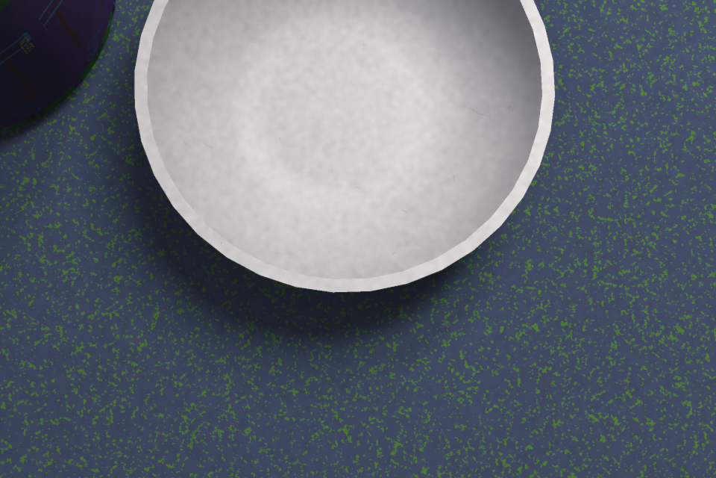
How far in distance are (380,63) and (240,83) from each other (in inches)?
1.43

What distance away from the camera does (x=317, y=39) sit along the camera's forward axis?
12.57 inches

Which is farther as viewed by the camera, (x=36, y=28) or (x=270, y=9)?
(x=270, y=9)

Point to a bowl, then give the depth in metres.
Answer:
(344, 129), 0.316 metres

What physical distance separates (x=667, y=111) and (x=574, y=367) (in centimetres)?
7.2

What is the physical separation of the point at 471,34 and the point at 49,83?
10.5cm

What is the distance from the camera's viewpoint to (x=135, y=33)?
32.3 centimetres

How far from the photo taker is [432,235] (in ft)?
0.980

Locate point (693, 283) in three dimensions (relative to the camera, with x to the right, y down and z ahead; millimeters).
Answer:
(86, 11, 315)

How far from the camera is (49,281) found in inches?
12.29

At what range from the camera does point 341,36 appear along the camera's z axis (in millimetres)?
320

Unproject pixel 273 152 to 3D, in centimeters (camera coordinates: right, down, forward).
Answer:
(-2.2, -2.2, 31.4)

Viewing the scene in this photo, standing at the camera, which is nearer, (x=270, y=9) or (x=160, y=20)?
(x=160, y=20)

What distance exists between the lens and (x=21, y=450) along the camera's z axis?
30.6cm

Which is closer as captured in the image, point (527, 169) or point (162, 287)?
point (527, 169)

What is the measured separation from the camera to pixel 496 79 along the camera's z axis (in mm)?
308

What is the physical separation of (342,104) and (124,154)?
0.058 m

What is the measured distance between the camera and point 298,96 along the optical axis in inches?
12.47
